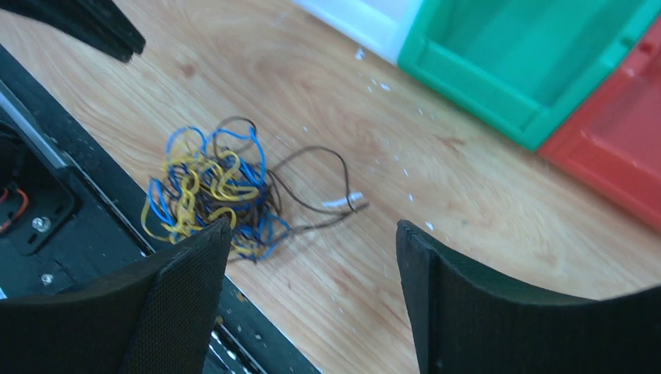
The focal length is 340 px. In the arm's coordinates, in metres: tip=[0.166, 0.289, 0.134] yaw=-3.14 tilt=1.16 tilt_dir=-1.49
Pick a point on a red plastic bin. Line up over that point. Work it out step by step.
Red plastic bin: at (604, 146)
Where the gripper would land: (348, 252)
Gap right in the picture ≈ 0.167 m
Gap up in the picture ≈ 0.059 m
Picture right, in the arm's axes = (cos(yaw), sin(yaw)) = (cos(-3.14), sin(-3.14)) = (-1.000, -0.002)
Picture up, in the arm's axes = (-sin(yaw), cos(yaw)) = (0.002, -1.000)
Move = gap right · picture right + gap up · picture up = 0.167 · (-1.000, -0.002) + 0.059 · (0.002, -1.000) = (-0.167, -0.059) m
Target = tip + move = (0.166, 0.289) + (-0.167, -0.059) = (-0.001, 0.230) m
Distance to move = √((-0.167)² + (-0.059)²) = 0.177 m
Already lined up (within 0.02 m)? 0.177 ≥ 0.02, so no
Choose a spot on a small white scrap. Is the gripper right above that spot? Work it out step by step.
Small white scrap: at (329, 204)
Where the gripper would land: (348, 252)
Gap right in the picture ≈ -0.015 m
Gap up in the picture ≈ 0.040 m
Picture right, in the arm's axes = (cos(yaw), sin(yaw)) = (cos(-3.14), sin(-3.14)) = (-1.000, -0.002)
Picture up, in the arm's axes = (-sin(yaw), cos(yaw)) = (0.002, -1.000)
Move = gap right · picture right + gap up · picture up = -0.015 · (-1.000, -0.002) + 0.040 · (0.002, -1.000) = (0.015, -0.040) m
Target = tip + move = (0.166, 0.289) + (0.015, -0.040) = (0.181, 0.249) m
Distance to move = √(0.015² + (-0.040)²) = 0.043 m
Lined up (within 0.02 m)? 0.043 ≥ 0.02, so no
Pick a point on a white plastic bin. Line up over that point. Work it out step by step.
White plastic bin: at (375, 21)
Where the gripper would land: (348, 252)
Gap right in the picture ≈ 0.030 m
Gap up in the picture ≈ 0.174 m
Picture right, in the arm's axes = (cos(yaw), sin(yaw)) = (cos(-3.14), sin(-3.14)) = (-1.000, -0.002)
Picture up, in the arm's axes = (-sin(yaw), cos(yaw)) = (0.002, -1.000)
Move = gap right · picture right + gap up · picture up = 0.030 · (-1.000, -0.002) + 0.174 · (0.002, -1.000) = (-0.030, -0.174) m
Target = tip + move = (0.166, 0.289) + (-0.030, -0.174) = (0.136, 0.115) m
Distance to move = √((-0.030)² + (-0.174)²) = 0.177 m
Already lined up (within 0.02 m)? 0.177 ≥ 0.02, so no
